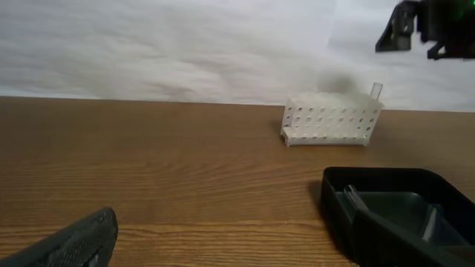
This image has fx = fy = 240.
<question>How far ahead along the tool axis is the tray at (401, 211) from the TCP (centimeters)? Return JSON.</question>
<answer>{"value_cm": 19.2}</answer>
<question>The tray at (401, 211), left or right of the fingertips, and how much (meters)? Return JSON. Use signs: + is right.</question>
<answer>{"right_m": 0.237}</answer>
